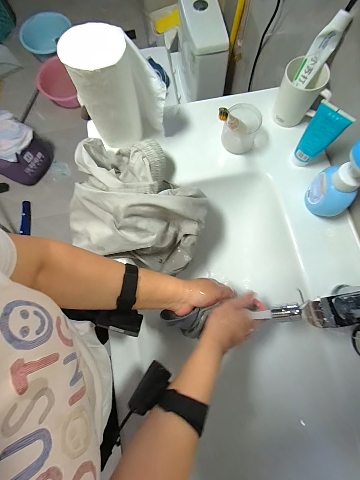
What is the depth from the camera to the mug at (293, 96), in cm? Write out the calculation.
Edge pixels: (303, 55), (279, 125)
Physical size parallel to the image plane: about 15.6 cm
Size in the image = sqrt((303 - 279)^2 + (125 - 55)^2) = 74 px
Focal length: about 230 px
Depth = focal length * physical size / size in the image = 230 * 15.6 / 74 = 48.5 cm
